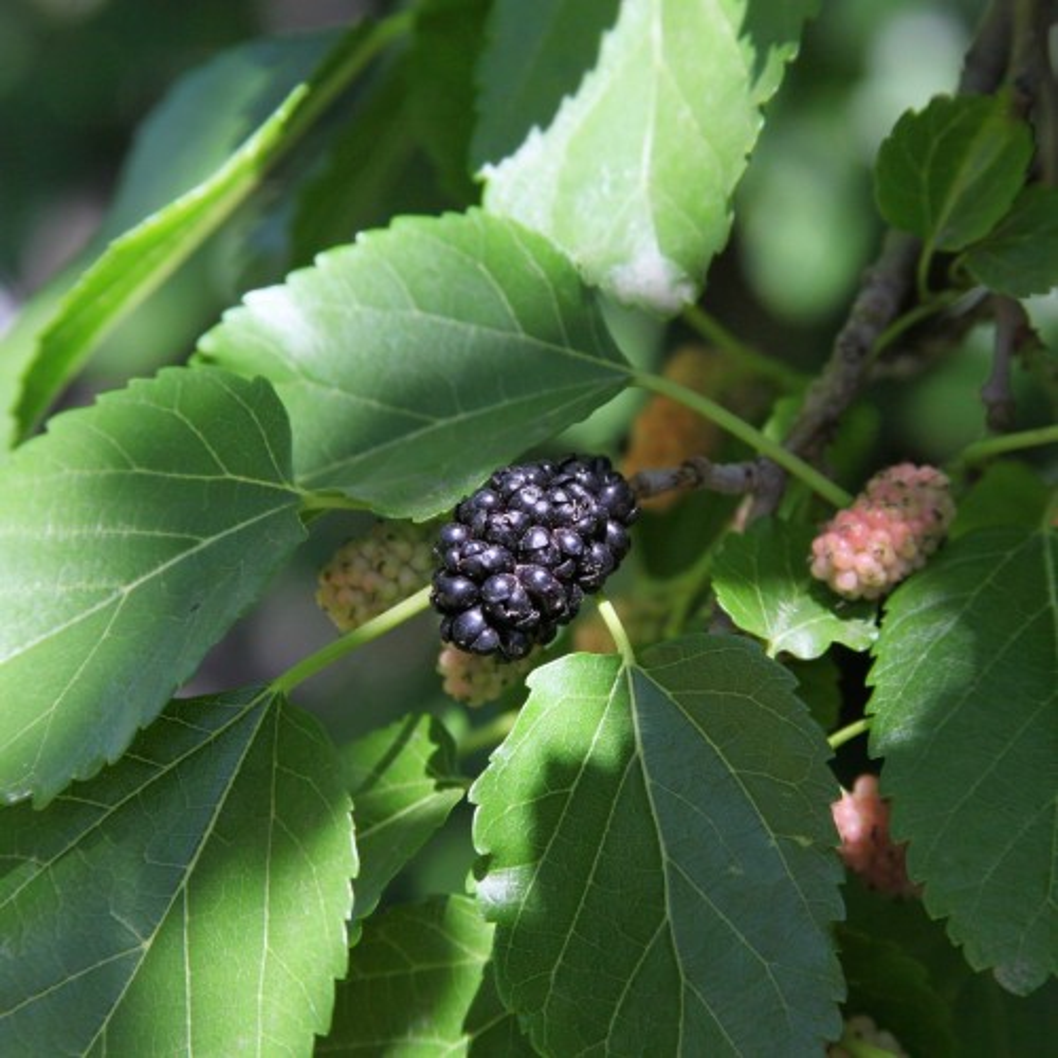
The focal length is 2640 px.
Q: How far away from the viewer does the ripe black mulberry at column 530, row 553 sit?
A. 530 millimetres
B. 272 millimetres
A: B.
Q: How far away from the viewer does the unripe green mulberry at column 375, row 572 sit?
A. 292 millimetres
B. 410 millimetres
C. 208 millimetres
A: A.
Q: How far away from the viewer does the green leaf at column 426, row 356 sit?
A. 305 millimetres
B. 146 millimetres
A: A.
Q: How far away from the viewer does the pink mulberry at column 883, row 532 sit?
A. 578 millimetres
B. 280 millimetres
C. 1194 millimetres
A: B.
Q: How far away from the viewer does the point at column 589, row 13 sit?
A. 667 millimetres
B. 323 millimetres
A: B.
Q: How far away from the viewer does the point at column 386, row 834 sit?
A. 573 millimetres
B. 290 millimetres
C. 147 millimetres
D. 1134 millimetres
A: B.
